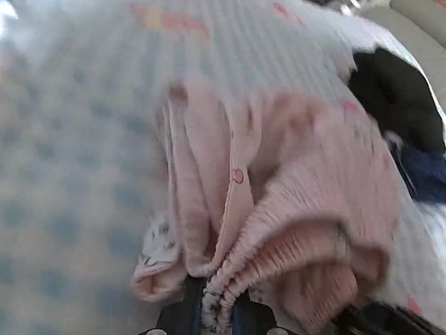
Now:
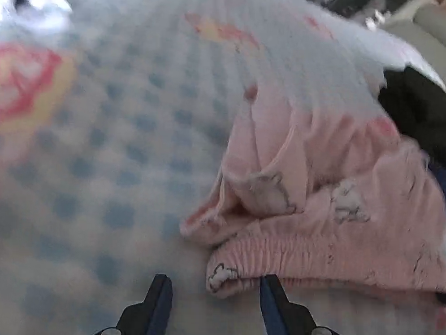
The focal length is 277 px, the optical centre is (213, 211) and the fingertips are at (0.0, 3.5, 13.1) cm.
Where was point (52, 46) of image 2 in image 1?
out of view
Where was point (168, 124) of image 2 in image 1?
[83, 120]
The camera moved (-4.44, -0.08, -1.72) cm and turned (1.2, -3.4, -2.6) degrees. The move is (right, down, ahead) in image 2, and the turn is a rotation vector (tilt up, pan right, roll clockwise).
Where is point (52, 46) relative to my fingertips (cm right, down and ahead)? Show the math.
In image 1: out of view, so can't triangulate
Depth ≈ 18.7 cm
Right of the camera ≈ -14.6 cm
Down from the camera ≈ -15.0 cm
From the fingertips = (right, down, depth) − fingertips = (-14.6, -15.0, 18.7) − (0.0, 3.5, 13.1) = (-14.6, -18.5, 5.6) cm
Between the fingers? no
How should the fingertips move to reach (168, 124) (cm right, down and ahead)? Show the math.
In image 1: (83, 120)
Lens distortion: too large to triangulate
Depth ≈ 19.3 cm
Right of the camera ≈ -3.3 cm
Down from the camera ≈ -6.3 cm
From the fingertips = (right, down, depth) − fingertips = (-3.3, -6.3, 19.3) − (0.0, 3.5, 13.1) = (-3.3, -9.8, 6.2) cm
Between the fingers? no
